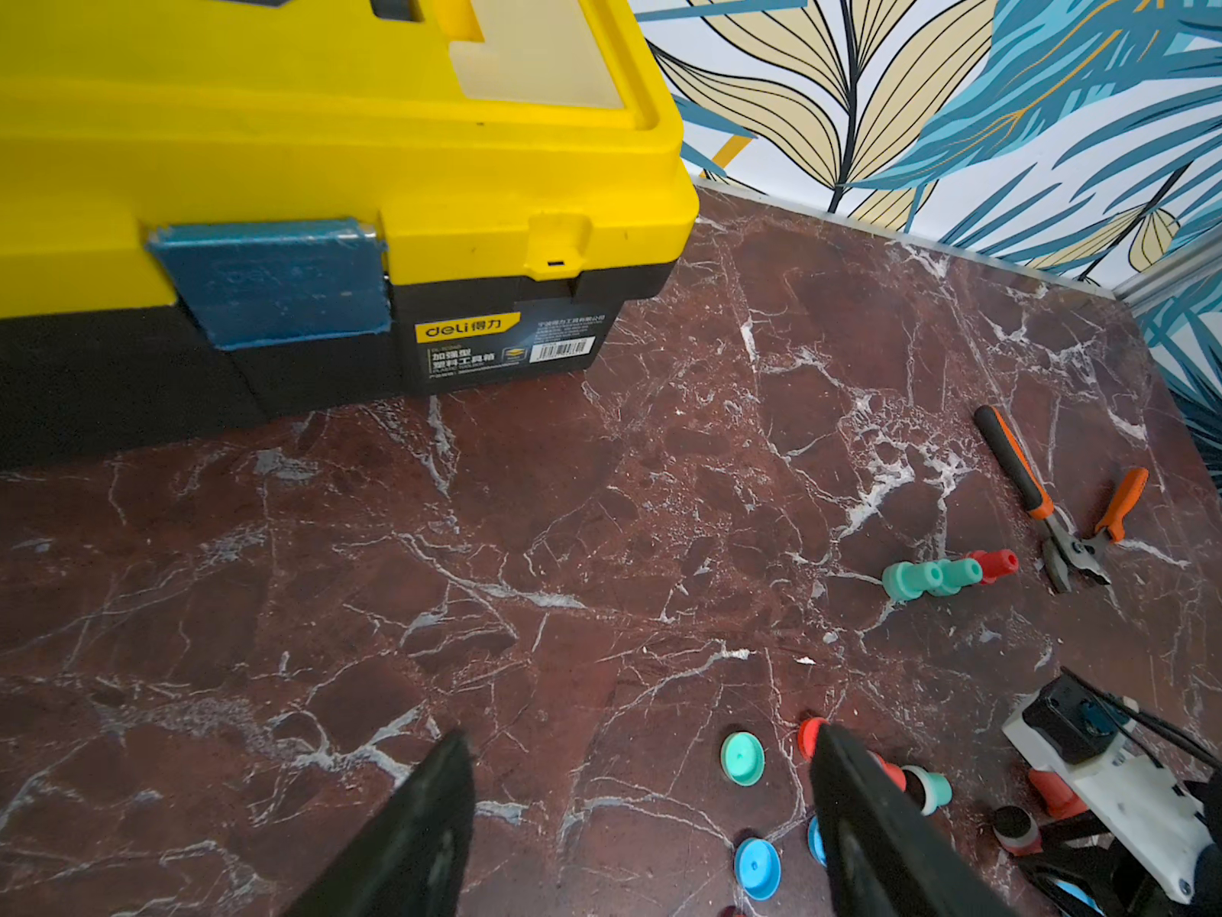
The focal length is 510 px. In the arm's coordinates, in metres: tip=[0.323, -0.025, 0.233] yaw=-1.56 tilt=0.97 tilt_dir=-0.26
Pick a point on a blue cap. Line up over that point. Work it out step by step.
Blue cap: pixel (760, 870)
Going straight down, the gripper lands at: (497, 731)
Error right in the picture ≈ 0.156 m
Error up in the picture ≈ -0.069 m
Picture right, in the arm's axes = (cos(yaw), sin(yaw)) = (cos(-1.56), sin(-1.56)) = (0.011, -1.000)
Picture up, in the arm's axes = (-sin(yaw), cos(yaw)) = (1.000, 0.011)
Move = error right × picture right + error up × picture up = 0.156 × (0.011, -1.000) + (-0.069) × (1.000, 0.011) = (-0.067, -0.157) m
Goal = tip + move = (0.323, -0.025) + (-0.067, -0.157) = (0.256, -0.182) m
Length of the move = √((-0.067)² + (-0.157)²) = 0.171 m
Already lined up (within 0.02 m)? 0.171 ≥ 0.02, so no
